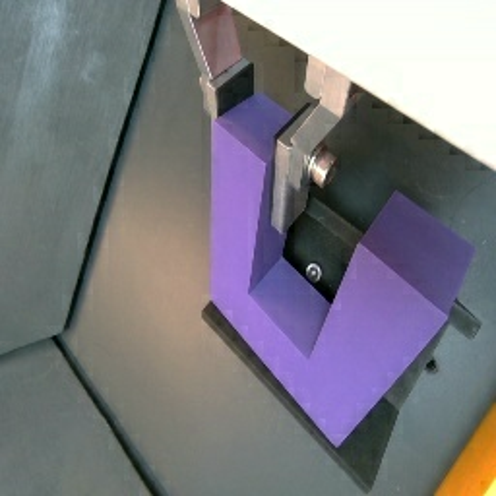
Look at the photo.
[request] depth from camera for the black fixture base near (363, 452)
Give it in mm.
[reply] 162 millimeters
